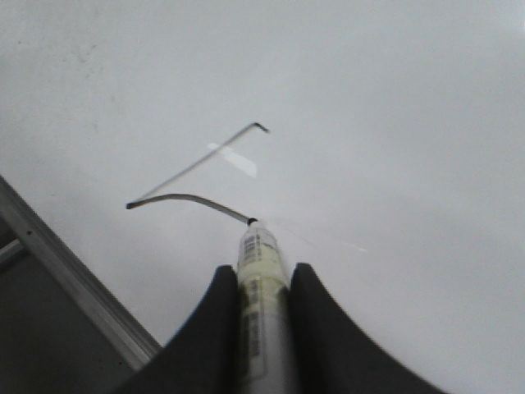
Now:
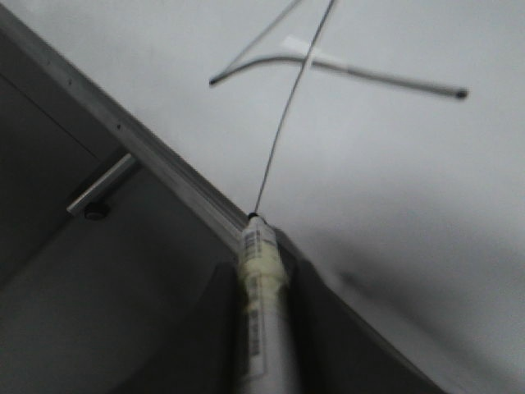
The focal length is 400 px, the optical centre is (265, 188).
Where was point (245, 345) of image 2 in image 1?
on the gripper
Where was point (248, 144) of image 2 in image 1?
[152, 263]
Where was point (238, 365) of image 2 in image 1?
on the gripper
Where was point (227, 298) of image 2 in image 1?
on the gripper
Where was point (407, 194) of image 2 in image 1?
hidden
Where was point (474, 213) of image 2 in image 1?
hidden
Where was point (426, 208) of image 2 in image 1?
hidden
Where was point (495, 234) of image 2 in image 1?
hidden
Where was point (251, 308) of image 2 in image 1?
on the gripper
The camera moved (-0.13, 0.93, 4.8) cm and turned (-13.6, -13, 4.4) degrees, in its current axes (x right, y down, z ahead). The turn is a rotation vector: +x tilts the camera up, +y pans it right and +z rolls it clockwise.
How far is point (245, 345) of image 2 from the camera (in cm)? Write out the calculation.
Match in image 1: it moves with the camera, so can't triangulate
Estimated depth: about 8.1 cm
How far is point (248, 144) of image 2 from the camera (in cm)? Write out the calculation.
Match in image 1: (152, 263)
Lens distortion: small
Without the rotation = (152, 263) rotated by (13.6, 13, -4.4) degrees = (249, 171)
Parallax in y = 171 - 144 = 27 px
Pixels from centre = 171 - 188 = -17 px
Depth = (focal length * move down - pixels from centre * move ahead) / parallax = (400 * 0.93 - (-17) * 4.8) / 27 = (372 - (-81.6)) / 27 = 453.6 / 27 = 16.8 cm
